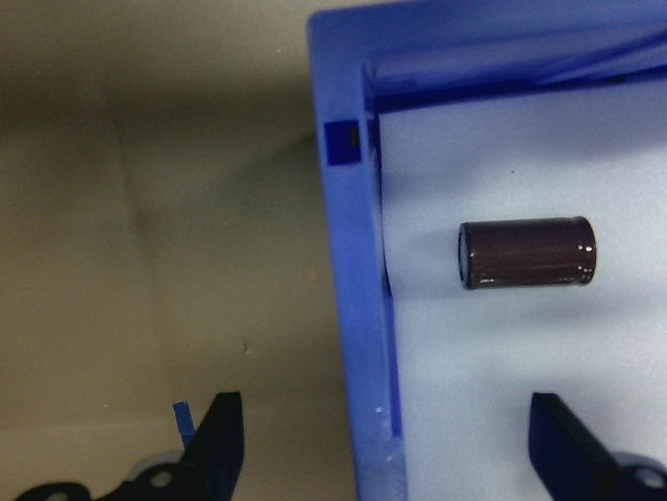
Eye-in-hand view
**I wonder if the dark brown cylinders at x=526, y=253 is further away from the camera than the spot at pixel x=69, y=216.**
no

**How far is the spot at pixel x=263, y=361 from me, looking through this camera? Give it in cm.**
27.5 centimeters

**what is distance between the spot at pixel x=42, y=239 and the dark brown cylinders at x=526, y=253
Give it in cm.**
25.3 centimeters

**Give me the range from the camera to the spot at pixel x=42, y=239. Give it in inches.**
10.6 inches

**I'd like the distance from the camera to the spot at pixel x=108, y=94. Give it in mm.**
248 millimeters

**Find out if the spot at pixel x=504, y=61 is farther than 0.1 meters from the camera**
yes

